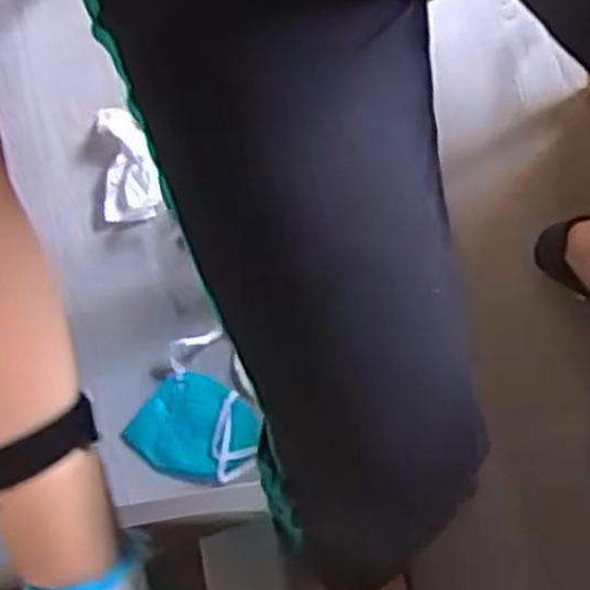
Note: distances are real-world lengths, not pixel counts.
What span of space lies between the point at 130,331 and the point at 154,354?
0.040 meters

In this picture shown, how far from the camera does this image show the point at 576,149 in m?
0.986

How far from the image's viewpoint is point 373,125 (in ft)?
1.568

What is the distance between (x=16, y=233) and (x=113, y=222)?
60.4 cm

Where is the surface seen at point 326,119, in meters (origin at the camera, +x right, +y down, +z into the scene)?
(0.018, -0.094, 0.475)

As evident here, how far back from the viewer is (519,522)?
0.896 m

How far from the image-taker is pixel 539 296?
96.2 cm

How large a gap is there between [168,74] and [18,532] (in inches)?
9.47

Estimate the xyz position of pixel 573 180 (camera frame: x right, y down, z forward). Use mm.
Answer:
(318, -130, 976)

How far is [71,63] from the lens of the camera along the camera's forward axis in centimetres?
108.8

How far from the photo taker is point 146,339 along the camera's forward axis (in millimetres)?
982

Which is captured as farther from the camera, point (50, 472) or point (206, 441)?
point (206, 441)

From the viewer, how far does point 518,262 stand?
3.186ft

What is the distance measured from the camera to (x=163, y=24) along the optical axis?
1.505 ft

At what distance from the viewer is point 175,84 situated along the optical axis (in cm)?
46.1

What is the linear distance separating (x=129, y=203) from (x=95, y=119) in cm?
12.0

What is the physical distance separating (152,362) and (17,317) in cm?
55.9

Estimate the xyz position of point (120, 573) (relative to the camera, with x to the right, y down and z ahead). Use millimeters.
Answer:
(-90, 146, 455)

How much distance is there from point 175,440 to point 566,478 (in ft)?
1.375
